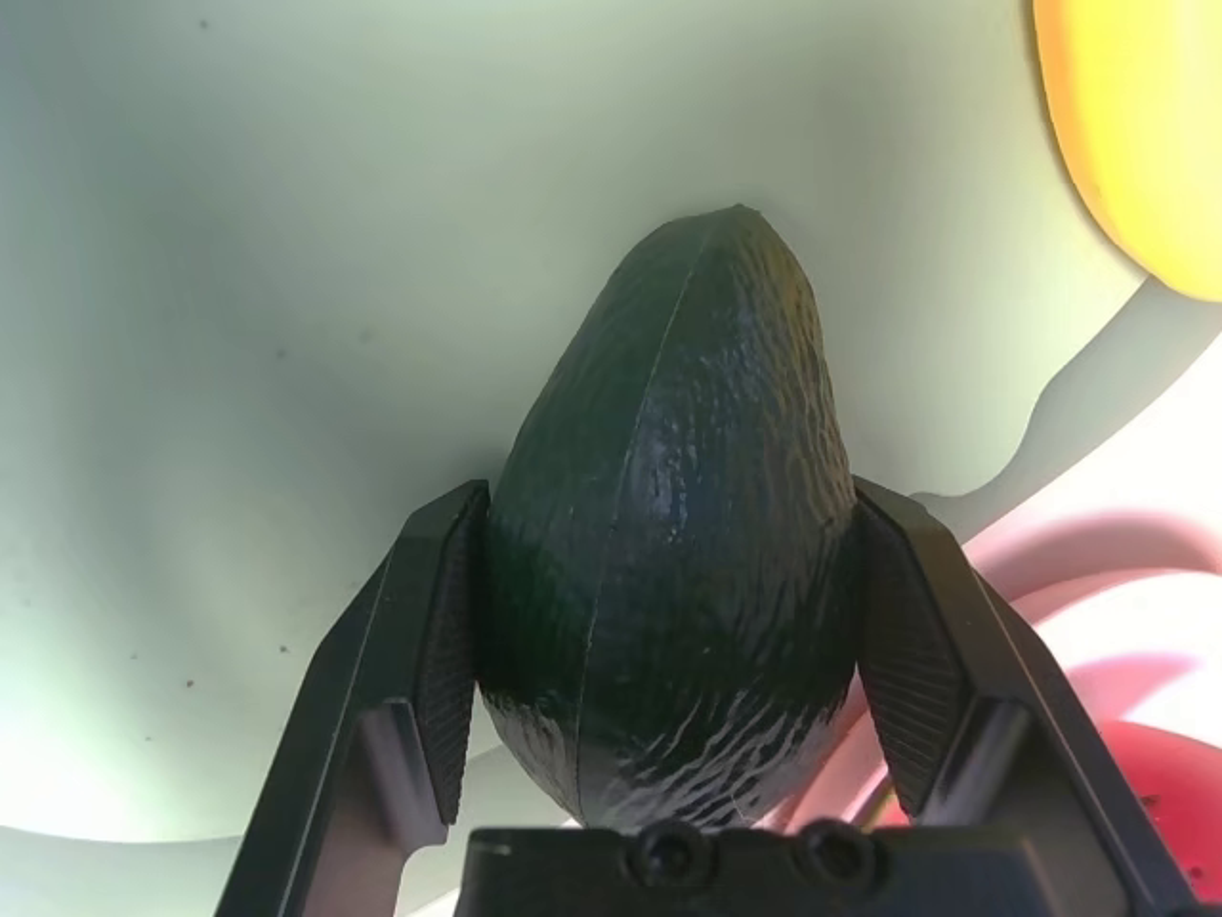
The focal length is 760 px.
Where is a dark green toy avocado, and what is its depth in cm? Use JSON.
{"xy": [669, 621], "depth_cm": 9.1}
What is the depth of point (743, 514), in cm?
9.4
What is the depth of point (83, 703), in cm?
12.0
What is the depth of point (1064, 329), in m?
0.17
